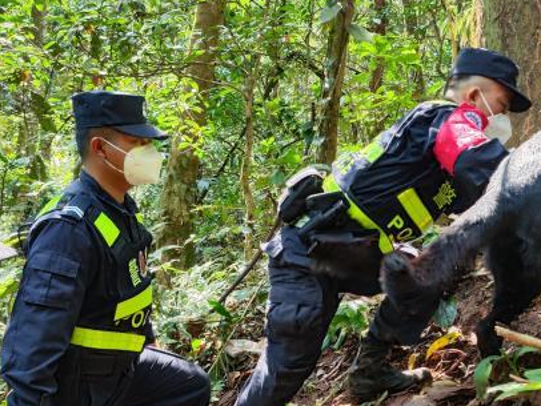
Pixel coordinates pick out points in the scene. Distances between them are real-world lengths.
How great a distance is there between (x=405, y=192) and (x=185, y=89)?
418cm

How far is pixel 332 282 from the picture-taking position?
11.6ft

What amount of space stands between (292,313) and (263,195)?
4.25 m

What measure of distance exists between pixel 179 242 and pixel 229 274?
4.50 feet

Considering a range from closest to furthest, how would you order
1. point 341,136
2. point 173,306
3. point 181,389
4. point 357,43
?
point 181,389 < point 173,306 < point 357,43 < point 341,136

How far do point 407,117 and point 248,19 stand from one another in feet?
11.3

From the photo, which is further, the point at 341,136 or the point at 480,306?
the point at 341,136

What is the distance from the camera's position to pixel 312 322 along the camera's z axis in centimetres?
342

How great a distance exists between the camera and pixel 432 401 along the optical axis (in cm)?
342

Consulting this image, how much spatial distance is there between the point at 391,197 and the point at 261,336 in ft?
7.67

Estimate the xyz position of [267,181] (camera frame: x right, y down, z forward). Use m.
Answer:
(-0.03, -0.20, 6.40)

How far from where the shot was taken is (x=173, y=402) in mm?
3806

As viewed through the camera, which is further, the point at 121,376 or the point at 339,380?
the point at 339,380

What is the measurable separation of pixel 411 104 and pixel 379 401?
3836mm

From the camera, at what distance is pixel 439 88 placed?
671 centimetres

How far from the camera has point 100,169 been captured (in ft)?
11.0

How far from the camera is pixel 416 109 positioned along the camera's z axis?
3455mm

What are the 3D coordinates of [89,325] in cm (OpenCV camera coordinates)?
(-84, 57, 318)

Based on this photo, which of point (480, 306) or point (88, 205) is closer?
point (88, 205)

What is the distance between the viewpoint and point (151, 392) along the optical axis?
3753 millimetres

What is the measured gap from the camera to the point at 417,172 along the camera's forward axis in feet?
11.2

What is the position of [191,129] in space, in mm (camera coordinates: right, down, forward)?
(-788, -727, 6921)

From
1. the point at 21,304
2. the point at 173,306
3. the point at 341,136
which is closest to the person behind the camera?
the point at 21,304
